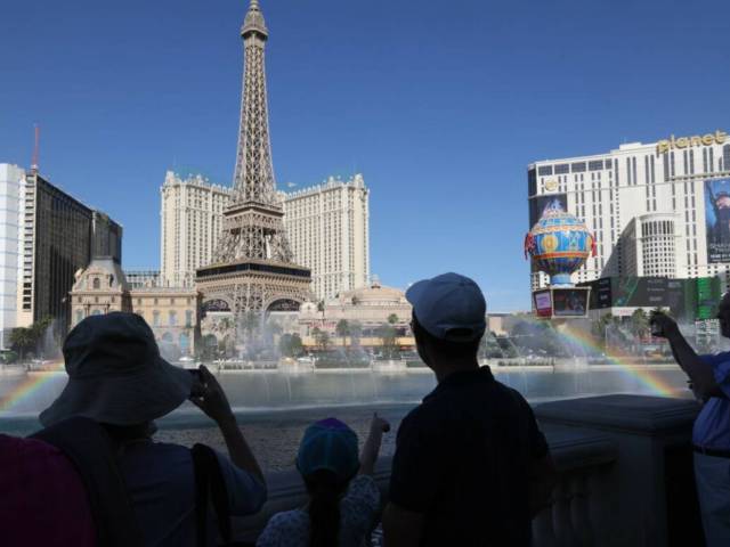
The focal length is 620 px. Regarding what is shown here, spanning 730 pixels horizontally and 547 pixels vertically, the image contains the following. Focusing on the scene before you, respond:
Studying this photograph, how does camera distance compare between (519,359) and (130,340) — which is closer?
(130,340)

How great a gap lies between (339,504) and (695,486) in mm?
3062

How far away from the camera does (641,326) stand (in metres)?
74.0

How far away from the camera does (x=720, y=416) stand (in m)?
3.45

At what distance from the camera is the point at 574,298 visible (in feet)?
214

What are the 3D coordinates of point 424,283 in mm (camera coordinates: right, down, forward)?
(224, 37, 2310)

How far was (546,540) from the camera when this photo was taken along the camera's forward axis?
154 inches

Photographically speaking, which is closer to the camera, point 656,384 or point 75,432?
point 75,432

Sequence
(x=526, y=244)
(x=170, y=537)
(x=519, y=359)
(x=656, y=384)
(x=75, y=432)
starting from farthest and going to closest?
(x=526, y=244)
(x=519, y=359)
(x=656, y=384)
(x=170, y=537)
(x=75, y=432)

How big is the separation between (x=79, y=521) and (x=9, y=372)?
5561 cm

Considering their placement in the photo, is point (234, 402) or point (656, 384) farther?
point (656, 384)

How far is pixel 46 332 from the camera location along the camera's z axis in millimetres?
71229

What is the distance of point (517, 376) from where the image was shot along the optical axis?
150ft

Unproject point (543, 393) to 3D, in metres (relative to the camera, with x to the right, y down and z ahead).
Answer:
(9.00, 6.07, 31.02)

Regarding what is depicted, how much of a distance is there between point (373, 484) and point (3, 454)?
1383 mm

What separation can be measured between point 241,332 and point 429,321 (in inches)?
2800

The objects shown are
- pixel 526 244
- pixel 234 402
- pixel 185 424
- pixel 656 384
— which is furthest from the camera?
pixel 526 244

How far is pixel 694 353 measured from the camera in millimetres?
3259

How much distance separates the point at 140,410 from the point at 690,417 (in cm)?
370

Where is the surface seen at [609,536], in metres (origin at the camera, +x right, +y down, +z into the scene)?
(1.61, 1.73, 4.04)

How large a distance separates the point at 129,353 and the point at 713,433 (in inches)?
125

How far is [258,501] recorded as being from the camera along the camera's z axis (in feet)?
6.24

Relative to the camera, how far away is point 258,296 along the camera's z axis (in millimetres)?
77492
